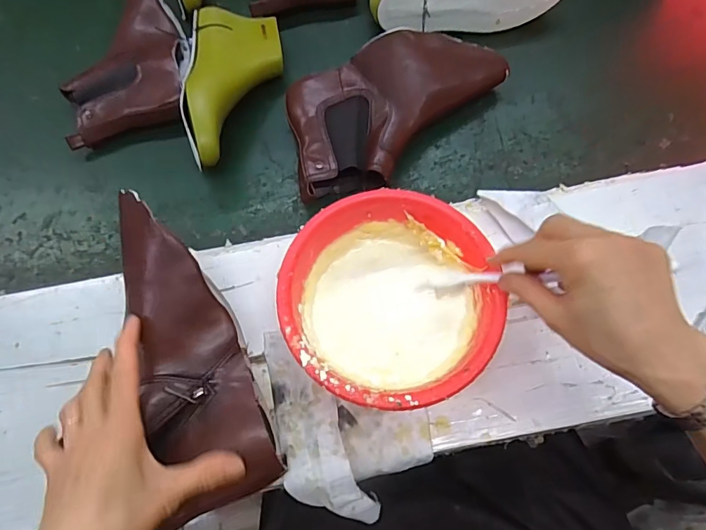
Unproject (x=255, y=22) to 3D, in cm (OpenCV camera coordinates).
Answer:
(-13.6, -33.7, 61.4)

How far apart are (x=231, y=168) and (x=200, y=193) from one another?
0.169ft

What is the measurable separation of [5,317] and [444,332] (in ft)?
1.475

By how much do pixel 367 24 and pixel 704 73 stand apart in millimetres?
473

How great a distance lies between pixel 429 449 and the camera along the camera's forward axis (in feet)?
1.304

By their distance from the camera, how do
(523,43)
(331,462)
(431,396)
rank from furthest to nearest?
(523,43), (331,462), (431,396)

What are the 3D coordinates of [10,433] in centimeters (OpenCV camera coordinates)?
(-32.6, 16.0, 42.0)

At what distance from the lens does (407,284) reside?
0.441 m

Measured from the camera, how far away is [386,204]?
0.422 m

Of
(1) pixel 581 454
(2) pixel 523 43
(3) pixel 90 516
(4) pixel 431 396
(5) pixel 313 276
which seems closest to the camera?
(3) pixel 90 516

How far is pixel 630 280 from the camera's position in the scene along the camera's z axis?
0.898 feet

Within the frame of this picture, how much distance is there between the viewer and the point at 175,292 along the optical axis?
37.4cm

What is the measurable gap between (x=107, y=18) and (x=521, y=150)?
67.9 cm

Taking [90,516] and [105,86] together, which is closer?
[90,516]

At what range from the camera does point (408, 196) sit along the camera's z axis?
0.415m

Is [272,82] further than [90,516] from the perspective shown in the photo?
Yes

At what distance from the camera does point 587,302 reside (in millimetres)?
280

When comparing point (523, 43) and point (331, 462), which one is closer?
point (331, 462)

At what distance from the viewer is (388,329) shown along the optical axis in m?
0.428

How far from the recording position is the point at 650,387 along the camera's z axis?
266mm

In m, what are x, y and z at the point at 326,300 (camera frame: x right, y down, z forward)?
(-0.027, 0.035, 0.440)

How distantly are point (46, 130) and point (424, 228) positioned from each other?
55.8cm

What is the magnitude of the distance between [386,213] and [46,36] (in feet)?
2.166
